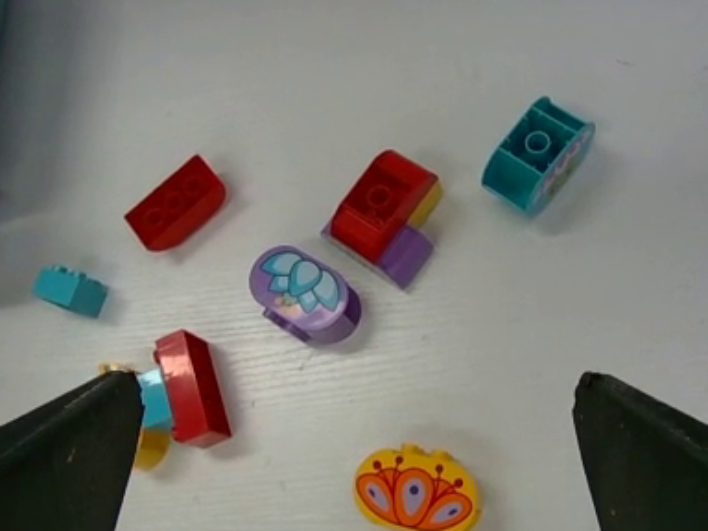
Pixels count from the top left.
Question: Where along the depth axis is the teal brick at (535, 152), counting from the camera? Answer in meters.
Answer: 0.390 meters.

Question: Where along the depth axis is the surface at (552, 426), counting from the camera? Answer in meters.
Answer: 0.380 meters.

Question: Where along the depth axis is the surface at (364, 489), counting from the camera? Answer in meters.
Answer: 0.362 meters.

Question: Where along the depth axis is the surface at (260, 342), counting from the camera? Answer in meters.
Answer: 0.437 meters.

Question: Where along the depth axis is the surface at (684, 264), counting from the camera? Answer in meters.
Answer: 0.390 meters.

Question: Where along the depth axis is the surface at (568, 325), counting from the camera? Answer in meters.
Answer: 0.395 meters.

